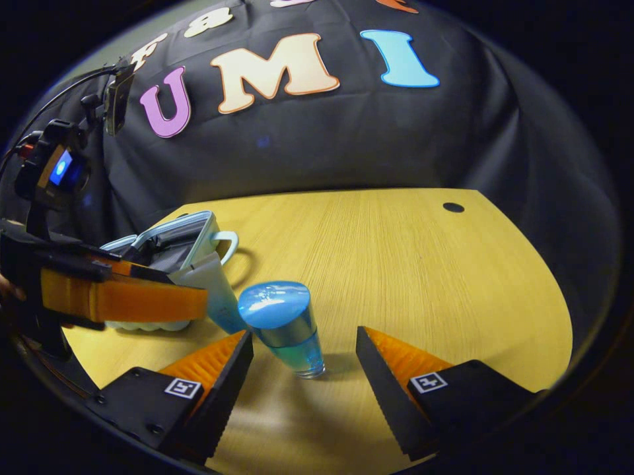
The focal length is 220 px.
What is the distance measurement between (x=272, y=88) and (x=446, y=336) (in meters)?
0.726

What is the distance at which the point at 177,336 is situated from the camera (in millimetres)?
227

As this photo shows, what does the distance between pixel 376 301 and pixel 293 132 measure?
0.531 metres

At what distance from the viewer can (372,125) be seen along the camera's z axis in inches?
18.77

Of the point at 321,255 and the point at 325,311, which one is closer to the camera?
the point at 325,311

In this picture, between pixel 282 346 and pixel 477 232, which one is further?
pixel 477 232

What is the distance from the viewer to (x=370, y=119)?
0.468m

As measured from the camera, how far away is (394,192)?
21.59 inches

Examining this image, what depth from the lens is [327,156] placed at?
1.827ft

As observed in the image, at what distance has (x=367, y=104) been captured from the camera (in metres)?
0.443

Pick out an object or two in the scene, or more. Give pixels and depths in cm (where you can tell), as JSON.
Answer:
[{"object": "suitcase", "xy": [177, 241], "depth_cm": 43.6}, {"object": "tabletop", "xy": [441, 277], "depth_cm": 27.0}, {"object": "tube", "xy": [215, 290], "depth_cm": 19.0}, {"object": "blue cap", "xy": [281, 323]}]

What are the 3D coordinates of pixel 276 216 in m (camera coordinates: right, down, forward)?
(-0.103, -0.061, 0.524)

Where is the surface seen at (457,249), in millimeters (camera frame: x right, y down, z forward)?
(251, 22, 313)

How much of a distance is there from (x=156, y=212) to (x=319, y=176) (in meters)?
0.787

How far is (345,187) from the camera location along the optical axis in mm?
606

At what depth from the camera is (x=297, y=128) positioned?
515mm

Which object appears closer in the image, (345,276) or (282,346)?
(282,346)

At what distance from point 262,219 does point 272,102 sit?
39.3 cm
